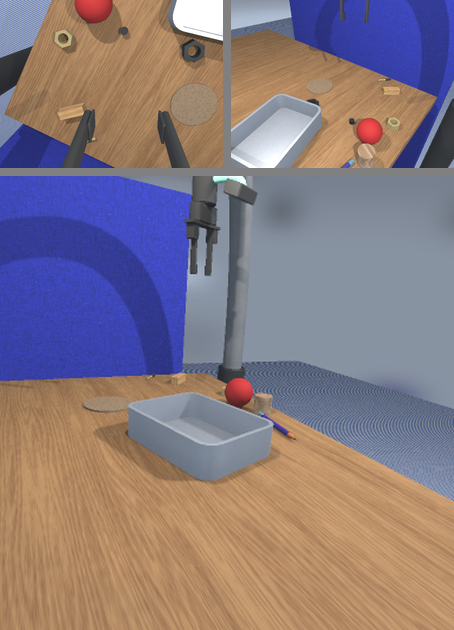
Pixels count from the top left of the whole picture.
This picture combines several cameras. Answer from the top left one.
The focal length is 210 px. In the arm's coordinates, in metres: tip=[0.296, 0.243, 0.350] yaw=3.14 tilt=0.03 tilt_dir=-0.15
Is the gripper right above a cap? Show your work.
Cap: at (124, 30)
Going straight down, the gripper lands at: (131, 47)
Offset right in the image ~ -0.013 m
Offset up in the image ~ 0.036 m
Image right, in the arm's axes = (cos(yaw), sin(yaw)) = (cos(3.14), sin(3.14)) = (-1.000, 0.002)
Image up, in the arm's axes = (-sin(yaw), cos(yaw)) = (-0.002, -1.000)
Move = offset right * image right + offset up * image up = -0.013 * (-1.000, 0.002) + 0.036 * (-0.002, -1.000) = (0.013, -0.036) m
New position = tip + move = (0.296, 0.243) + (0.013, -0.036) = (0.309, 0.207) m
Distance to move = sqrt(0.013**2 + (-0.036)**2) = 0.038 m
Lined up (within 0.02 m)? 0.038 >= 0.02, so no
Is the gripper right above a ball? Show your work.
Ball: at (93, 3)
Going straight down, the gripper lands at: (131, 47)
Offset right in the image ~ -0.062 m
Offset up in the image ~ 0.083 m
Image right, in the arm's axes = (cos(yaw), sin(yaw)) = (cos(3.14), sin(3.14)) = (-1.000, 0.002)
Image up, in the arm's axes = (-sin(yaw), cos(yaw)) = (-0.002, -1.000)
Move = offset right * image right + offset up * image up = -0.062 * (-1.000, 0.002) + 0.083 * (-0.002, -1.000) = (0.062, -0.083) m
New position = tip + move = (0.296, 0.243) + (0.062, -0.083) = (0.358, 0.160) m
Distance to move = sqrt(0.062**2 + (-0.083)**2) = 0.104 m
Lined up (within 0.02 m)? 0.104 >= 0.02, so no
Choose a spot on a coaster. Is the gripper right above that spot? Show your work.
Coaster: at (193, 104)
Going straight down, the gripper lands at: (131, 47)
Offset right in the image ~ 0.139 m
Offset up in the image ~ -0.119 m
Image right, in the arm's axes = (cos(yaw), sin(yaw)) = (cos(3.14), sin(3.14)) = (-1.000, 0.002)
Image up, in the arm's axes = (-sin(yaw), cos(yaw)) = (-0.002, -1.000)
Move = offset right * image right + offset up * image up = 0.139 * (-1.000, 0.002) + (-0.119) * (-0.002, -1.000) = (-0.139, 0.119) m
New position = tip + move = (0.296, 0.243) + (-0.139, 0.119) = (0.157, 0.362) m
Distance to move = sqrt((-0.139)**2 + 0.119**2) = 0.183 m
Lined up (within 0.02 m)? 0.183 >= 0.02, so no
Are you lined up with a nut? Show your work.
Nut: at (198, 53)
Going straight down, the gripper lands at: (131, 47)
Offset right in the image ~ 0.134 m
Offset up in the image ~ -0.006 m
Image right, in the arm's axes = (cos(yaw), sin(yaw)) = (cos(3.14), sin(3.14)) = (-1.000, 0.002)
Image up, in the arm's axes = (-sin(yaw), cos(yaw)) = (-0.002, -1.000)
Move = offset right * image right + offset up * image up = 0.134 * (-1.000, 0.002) + (-0.006) * (-0.002, -1.000) = (-0.134, 0.006) m
New position = tip + move = (0.296, 0.243) + (-0.134, 0.006) = (0.162, 0.249) m
Distance to move = sqrt((-0.134)**2 + 0.006**2) = 0.134 m
Lined up (within 0.02 m)? 0.134 >= 0.02, so no
